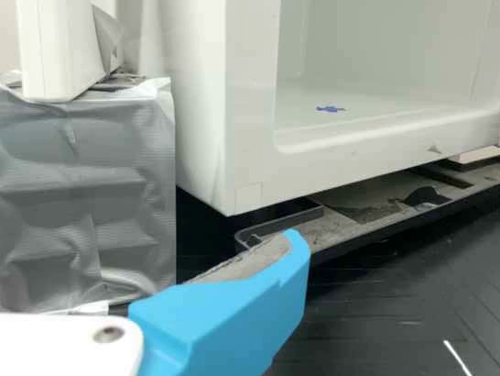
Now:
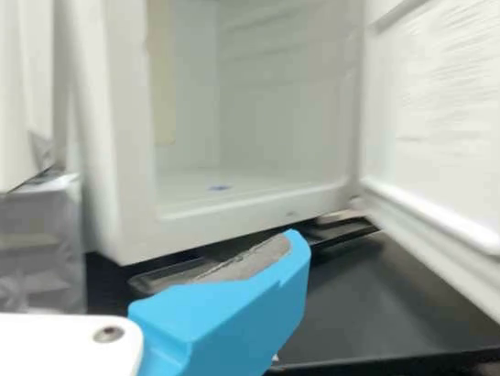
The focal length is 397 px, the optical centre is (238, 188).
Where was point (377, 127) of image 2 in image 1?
out of view
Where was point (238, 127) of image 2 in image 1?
[336, 30]
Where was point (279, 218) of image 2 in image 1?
[418, 155]
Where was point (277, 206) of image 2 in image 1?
[419, 139]
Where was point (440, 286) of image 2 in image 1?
out of view
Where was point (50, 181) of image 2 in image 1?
[129, 86]
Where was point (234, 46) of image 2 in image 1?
out of view
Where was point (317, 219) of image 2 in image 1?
[450, 157]
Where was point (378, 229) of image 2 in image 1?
out of view
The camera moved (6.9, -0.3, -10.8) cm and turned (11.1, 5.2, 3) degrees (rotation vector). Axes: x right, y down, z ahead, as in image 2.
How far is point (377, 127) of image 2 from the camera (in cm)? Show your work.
Same point in image 1: out of view, so can't triangulate
Depth by eye ≈ 44.1 cm
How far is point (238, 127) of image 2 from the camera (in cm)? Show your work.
Same point in image 1: (336, 30)
Lens distortion: small
Without the rotation = (336, 30) rotated by (-11.1, -5.2, -3) degrees = (288, 112)
Parallax in x = 288 − 238 = 50 px
Pixels from centre = 288 − 238 = 50 px
Depth = (focal length × move right − pixels from centre × move ahead) / parallax = (397 × 6.9 − 50 × (-10.8)) / 50 = (2739.3 − (-540)) / 50 = 3279.3 / 50 = 65.6 cm
